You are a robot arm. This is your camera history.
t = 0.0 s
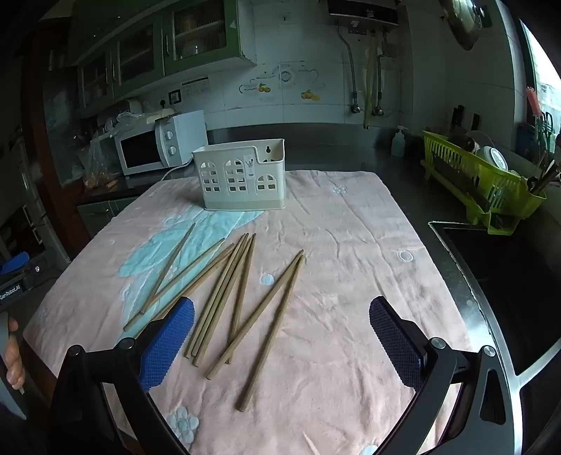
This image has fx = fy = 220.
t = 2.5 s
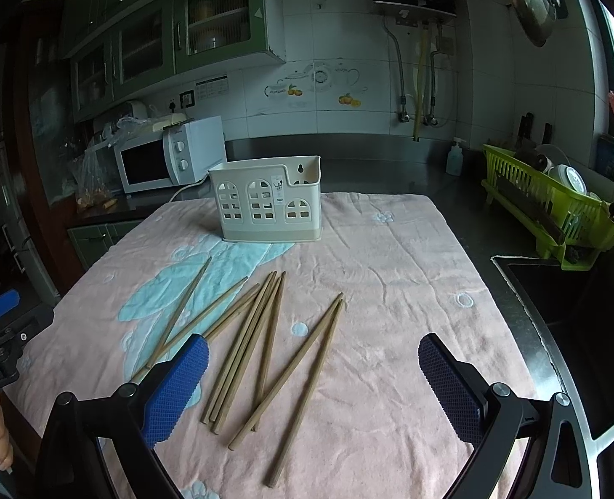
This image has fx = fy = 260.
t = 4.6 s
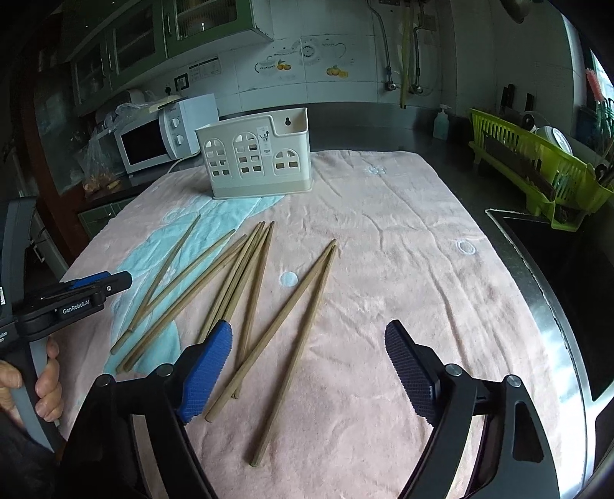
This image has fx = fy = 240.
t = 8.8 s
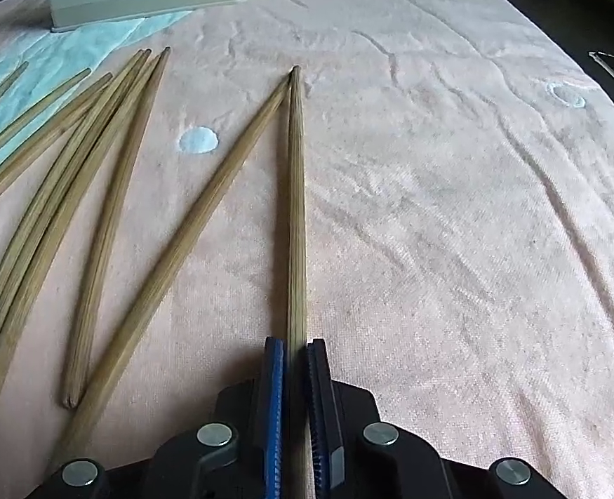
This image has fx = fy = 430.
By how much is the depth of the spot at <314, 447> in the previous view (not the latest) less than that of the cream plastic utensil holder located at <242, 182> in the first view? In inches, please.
12.2 inches
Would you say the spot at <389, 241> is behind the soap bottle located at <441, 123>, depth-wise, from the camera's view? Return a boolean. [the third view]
False
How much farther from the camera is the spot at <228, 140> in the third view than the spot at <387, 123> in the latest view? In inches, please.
5.3 inches
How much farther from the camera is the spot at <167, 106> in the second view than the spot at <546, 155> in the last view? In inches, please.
34.8 inches
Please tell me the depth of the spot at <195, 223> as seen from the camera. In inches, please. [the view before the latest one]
About 14.4 inches
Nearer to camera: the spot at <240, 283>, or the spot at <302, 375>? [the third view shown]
The spot at <302, 375>
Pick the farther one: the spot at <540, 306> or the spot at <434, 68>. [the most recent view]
The spot at <434, 68>
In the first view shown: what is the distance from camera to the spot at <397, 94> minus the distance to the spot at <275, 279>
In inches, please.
About 21.5 inches
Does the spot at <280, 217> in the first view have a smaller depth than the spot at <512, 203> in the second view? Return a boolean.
True
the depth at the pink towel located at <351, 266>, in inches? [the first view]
About 12.4 inches
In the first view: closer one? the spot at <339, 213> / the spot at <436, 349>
The spot at <436, 349>
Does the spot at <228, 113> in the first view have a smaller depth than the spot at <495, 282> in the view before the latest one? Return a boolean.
False
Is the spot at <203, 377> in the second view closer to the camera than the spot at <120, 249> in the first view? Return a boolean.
True
